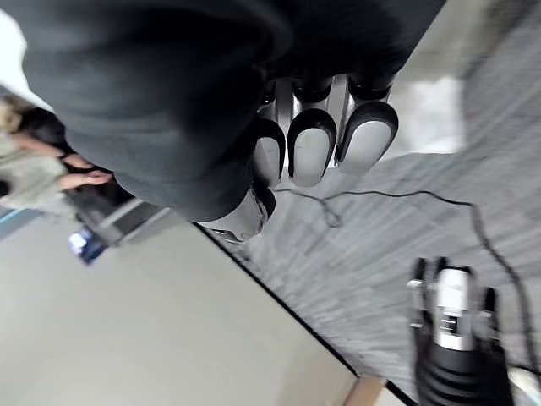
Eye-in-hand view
> Please report the distance between the lens and point 210,84. I need it in m.
0.047
> Point 482,356: how much farther than point 367,167 in m?
0.132
> If I drew a straight line from point 330,127 to point 367,167, how long would it be in m?
0.029
> Could you estimate how far point 103,82 is from the camera in m?
0.034
> how far away is point 363,79 from the camera in this shot
I need it in m.
0.082
